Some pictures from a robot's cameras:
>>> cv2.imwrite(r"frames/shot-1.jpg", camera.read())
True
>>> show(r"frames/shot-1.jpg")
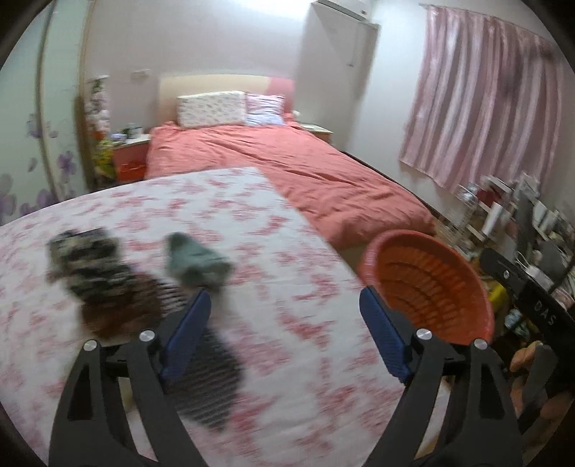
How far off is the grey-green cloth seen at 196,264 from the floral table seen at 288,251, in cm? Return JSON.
{"answer_cm": 12.5}

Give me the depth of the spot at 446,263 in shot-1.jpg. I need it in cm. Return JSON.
{"answer_cm": 37.2}

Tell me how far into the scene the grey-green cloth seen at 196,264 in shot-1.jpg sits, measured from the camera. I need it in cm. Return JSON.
{"answer_cm": 20.6}

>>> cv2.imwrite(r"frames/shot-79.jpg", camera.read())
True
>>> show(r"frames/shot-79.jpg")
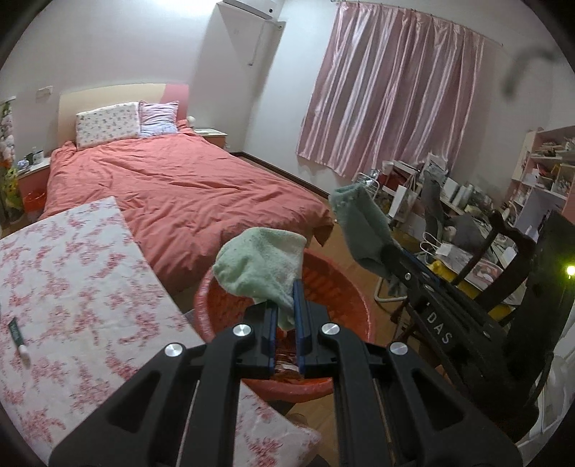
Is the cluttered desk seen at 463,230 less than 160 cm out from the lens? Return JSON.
{"answer": true}

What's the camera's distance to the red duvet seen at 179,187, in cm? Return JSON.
{"answer_cm": 103.8}

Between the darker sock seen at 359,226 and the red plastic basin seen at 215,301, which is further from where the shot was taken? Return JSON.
{"answer": "red plastic basin"}

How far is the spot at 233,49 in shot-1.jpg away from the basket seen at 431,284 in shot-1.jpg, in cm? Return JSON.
{"answer_cm": 251.5}

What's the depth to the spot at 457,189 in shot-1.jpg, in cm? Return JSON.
{"answer_cm": 162.0}

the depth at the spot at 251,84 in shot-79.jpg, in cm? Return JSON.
{"answer_cm": 255.2}

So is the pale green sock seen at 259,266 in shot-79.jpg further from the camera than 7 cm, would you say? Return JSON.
{"answer": true}

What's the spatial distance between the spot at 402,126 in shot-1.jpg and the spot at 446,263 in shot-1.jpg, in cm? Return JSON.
{"answer_cm": 257.2}

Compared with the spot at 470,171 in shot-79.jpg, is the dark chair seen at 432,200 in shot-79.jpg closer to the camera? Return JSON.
{"answer": true}

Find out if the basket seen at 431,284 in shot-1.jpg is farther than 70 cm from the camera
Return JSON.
{"answer": false}

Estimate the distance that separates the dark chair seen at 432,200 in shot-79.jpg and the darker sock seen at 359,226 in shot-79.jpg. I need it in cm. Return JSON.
{"answer_cm": 111.7}

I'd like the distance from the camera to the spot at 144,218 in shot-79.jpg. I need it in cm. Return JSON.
{"answer_cm": 73.3}

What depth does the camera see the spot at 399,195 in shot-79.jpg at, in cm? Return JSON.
{"answer_cm": 163.5}

